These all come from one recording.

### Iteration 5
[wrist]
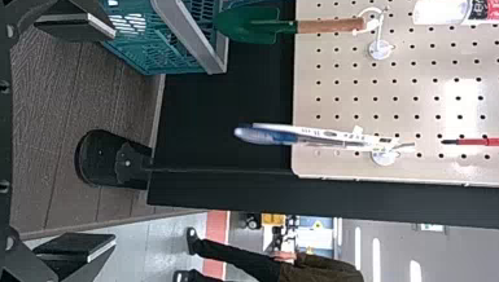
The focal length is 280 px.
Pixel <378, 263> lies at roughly one hundred twenty-five inches from the camera.
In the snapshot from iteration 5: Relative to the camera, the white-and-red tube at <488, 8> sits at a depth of thirteen inches.
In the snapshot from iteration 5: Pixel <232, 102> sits twenty-one inches from the camera.

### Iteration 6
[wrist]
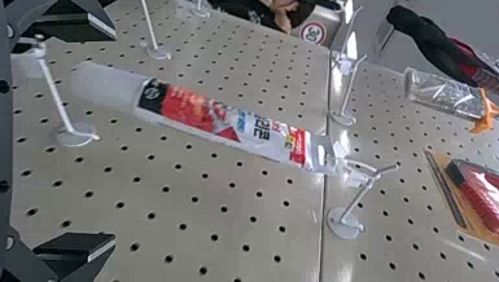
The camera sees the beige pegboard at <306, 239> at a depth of eleven inches.

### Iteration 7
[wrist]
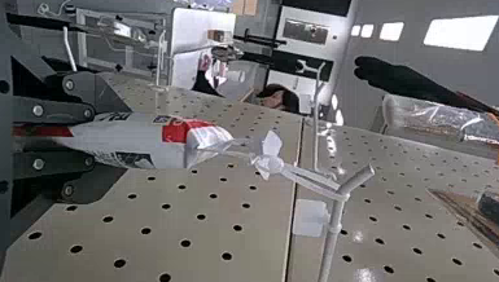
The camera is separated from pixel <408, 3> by one hundred four inches.
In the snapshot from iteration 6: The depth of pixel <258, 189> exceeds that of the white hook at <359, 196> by two inches.
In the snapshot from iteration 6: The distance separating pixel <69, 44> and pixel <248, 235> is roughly fourteen inches.
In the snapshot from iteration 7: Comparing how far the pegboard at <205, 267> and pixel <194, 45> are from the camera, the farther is pixel <194, 45>.
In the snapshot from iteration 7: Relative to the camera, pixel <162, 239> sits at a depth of seven inches.
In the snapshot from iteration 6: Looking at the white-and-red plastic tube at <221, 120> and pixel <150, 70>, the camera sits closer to the white-and-red plastic tube at <221, 120>.
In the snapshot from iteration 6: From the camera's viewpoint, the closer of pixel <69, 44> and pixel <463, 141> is pixel <69, 44>.
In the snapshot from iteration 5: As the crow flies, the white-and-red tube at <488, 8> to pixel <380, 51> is five inches.
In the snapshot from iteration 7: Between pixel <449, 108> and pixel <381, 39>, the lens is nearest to pixel <449, 108>.
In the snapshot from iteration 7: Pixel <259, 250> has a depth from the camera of eight inches.
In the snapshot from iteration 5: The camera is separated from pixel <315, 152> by seventeen inches.
